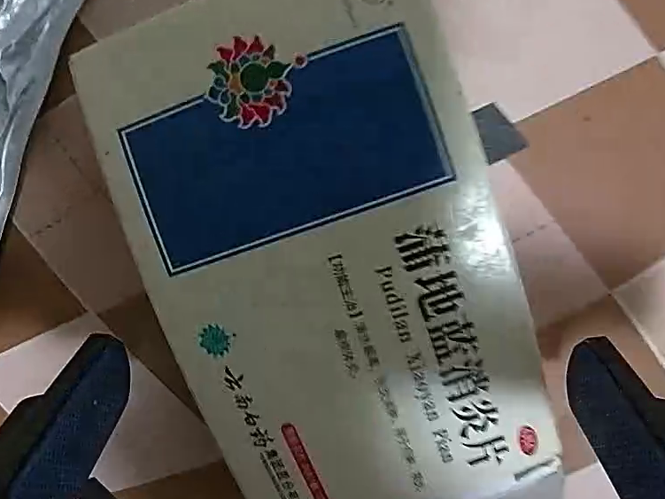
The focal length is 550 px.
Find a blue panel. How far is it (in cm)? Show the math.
Location: (291, 175)
Endpoints: (141, 200), (428, 100)
Apparent size = sqrt((428 - 141)**2 + (200 - 100)**2) = 304 px
True size ~ 5.5 cm
Distance from the camera = focal length * true size / apparent size = 550 * 5.5 / 304 = 10.0 cm
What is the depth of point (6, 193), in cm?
11.0
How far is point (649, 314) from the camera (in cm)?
11.6
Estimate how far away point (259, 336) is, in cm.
9.8
